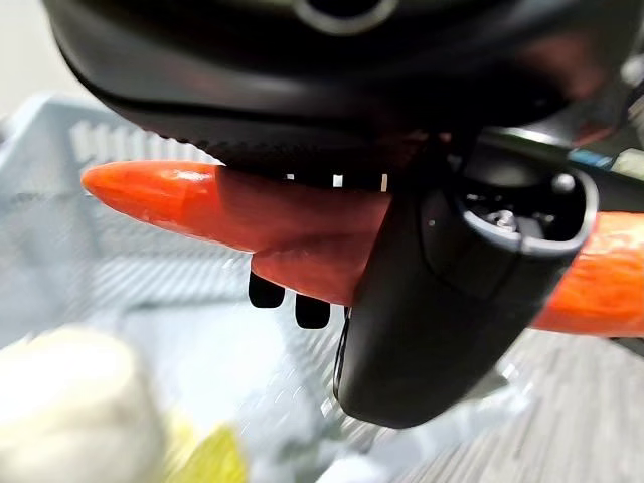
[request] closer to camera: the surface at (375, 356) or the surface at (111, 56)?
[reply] The surface at (111, 56).
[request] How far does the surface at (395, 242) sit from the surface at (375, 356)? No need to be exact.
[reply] 31 mm.
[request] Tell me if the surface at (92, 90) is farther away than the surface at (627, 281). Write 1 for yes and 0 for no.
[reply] 0
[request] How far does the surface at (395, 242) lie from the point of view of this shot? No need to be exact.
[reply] 70 mm.
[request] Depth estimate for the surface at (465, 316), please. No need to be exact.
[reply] 65 mm.
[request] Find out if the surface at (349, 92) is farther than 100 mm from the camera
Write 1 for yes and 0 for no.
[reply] 0
